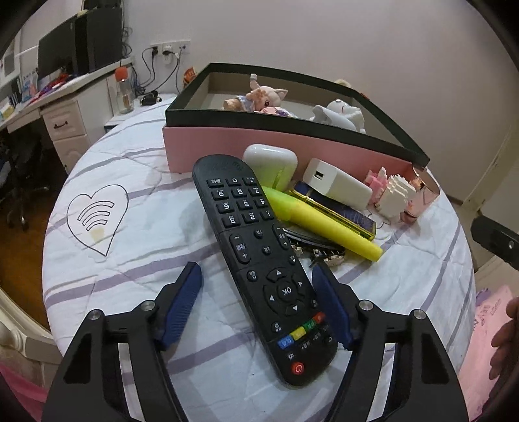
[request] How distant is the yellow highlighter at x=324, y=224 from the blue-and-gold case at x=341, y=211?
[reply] 1.1 in.
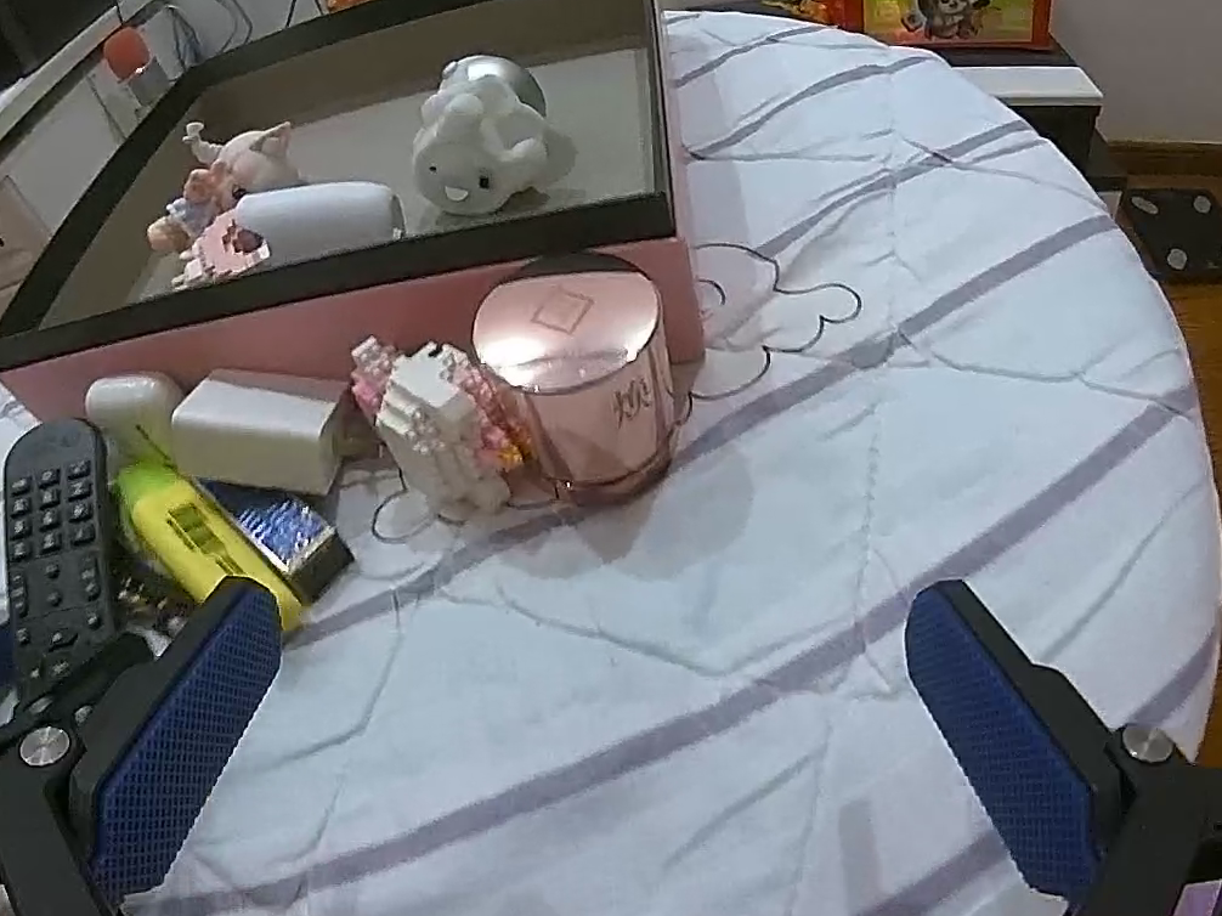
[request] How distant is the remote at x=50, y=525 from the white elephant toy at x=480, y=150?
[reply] 7.9 in.
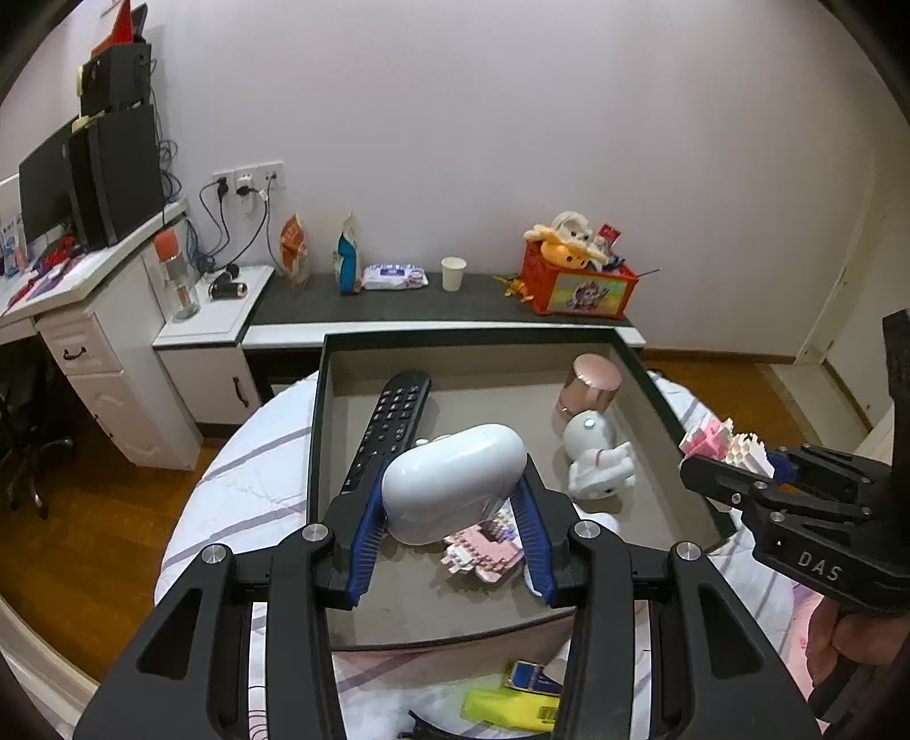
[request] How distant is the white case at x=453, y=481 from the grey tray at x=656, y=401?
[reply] 9.9 in.
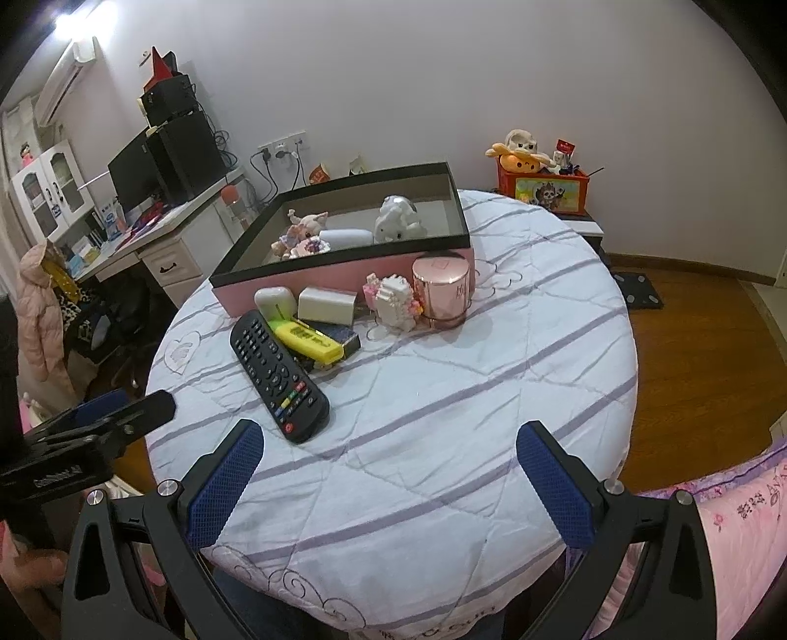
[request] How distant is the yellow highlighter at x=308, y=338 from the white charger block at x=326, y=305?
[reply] 1.3 in.
